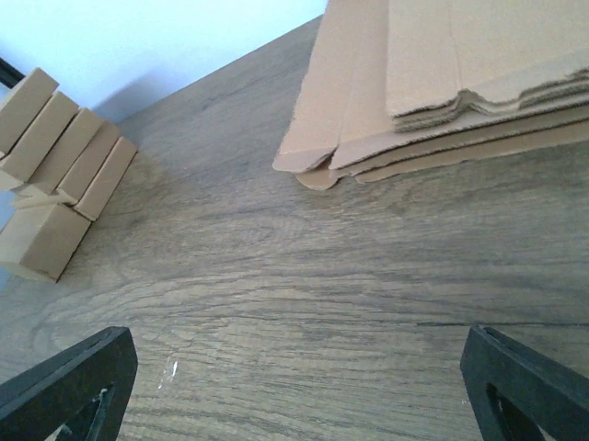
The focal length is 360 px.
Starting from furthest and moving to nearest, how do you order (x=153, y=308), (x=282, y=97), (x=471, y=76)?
(x=282, y=97) → (x=153, y=308) → (x=471, y=76)

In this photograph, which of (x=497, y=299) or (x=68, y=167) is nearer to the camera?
(x=497, y=299)

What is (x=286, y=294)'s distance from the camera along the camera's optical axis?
253 millimetres

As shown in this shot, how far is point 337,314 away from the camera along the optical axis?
0.223 m

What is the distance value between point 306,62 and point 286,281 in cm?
27.8

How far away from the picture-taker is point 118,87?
26.99 inches

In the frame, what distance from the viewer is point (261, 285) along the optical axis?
0.890 ft

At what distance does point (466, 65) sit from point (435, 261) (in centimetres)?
13.7

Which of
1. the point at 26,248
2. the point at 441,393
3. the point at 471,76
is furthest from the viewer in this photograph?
the point at 26,248

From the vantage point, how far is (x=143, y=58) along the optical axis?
61.4 centimetres

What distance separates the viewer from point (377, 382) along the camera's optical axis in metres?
0.188

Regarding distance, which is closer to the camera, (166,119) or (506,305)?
(506,305)

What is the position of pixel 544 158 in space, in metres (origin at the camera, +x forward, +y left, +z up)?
(0.200, -0.142, 0.035)

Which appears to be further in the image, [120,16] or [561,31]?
[120,16]

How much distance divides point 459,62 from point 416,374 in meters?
0.203

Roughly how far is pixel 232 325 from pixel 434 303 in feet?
0.479

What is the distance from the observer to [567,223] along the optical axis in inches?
6.95

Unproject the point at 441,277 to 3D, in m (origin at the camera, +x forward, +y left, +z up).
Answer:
(0.198, -0.082, -0.032)

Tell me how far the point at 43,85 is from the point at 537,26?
1.812 feet

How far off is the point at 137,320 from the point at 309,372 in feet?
0.655

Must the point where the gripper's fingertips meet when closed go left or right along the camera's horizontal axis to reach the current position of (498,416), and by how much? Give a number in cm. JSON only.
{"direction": "right", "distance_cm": 4.5}

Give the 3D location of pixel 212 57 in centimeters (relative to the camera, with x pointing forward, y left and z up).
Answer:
(59.0, 13.3, 27.0)

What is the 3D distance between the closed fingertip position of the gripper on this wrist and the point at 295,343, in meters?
0.141

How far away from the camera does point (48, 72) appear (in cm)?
68.1

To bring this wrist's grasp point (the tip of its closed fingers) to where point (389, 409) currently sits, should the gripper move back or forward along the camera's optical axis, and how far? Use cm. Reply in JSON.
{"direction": "forward", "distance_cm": 8.3}

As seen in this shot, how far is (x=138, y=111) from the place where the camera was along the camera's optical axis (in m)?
0.693

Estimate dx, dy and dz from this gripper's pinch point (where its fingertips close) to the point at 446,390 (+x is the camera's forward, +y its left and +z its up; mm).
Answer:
(74, -72, -47)
